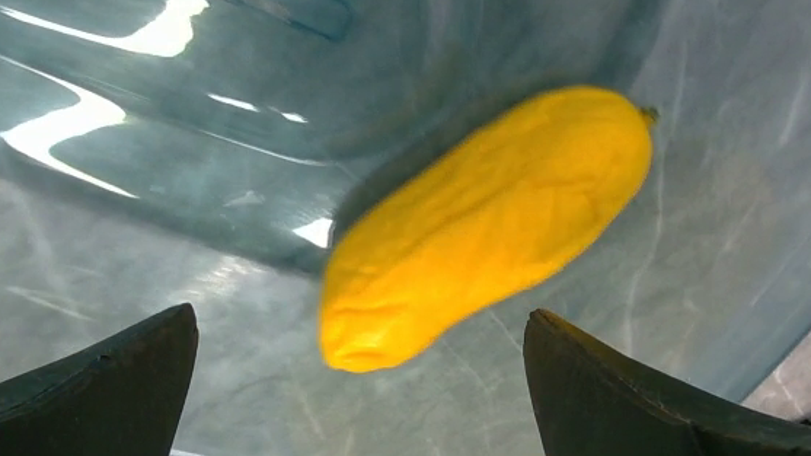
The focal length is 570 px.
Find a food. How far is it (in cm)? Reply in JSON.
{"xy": [513, 204], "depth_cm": 16.3}
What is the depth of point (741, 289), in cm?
23.4
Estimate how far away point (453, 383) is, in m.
0.248
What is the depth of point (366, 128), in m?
0.196
